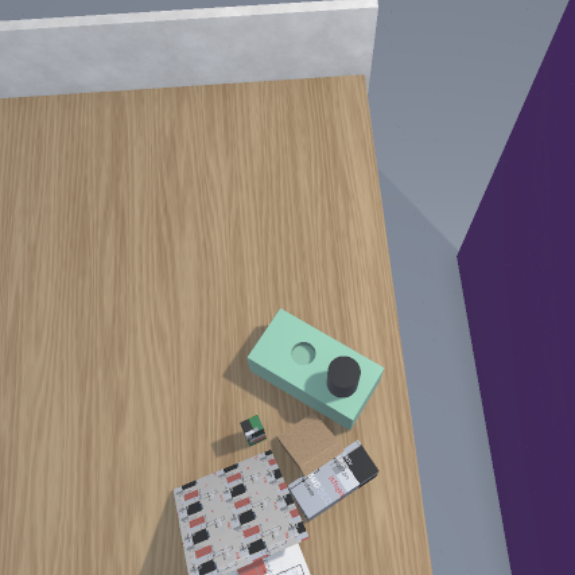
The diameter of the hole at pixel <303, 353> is 3.6 centimetres.
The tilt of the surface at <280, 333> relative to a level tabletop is 0°.
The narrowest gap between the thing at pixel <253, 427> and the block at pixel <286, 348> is 6.5 centimetres.
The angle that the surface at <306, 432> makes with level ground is 40°.
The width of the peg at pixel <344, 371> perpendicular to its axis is 4.6 centimetres.
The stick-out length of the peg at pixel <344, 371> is 5.4 centimetres.
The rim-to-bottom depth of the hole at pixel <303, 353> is 1.4 centimetres.
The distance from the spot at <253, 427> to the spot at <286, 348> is 12.8 centimetres.
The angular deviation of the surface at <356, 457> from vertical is 90°.
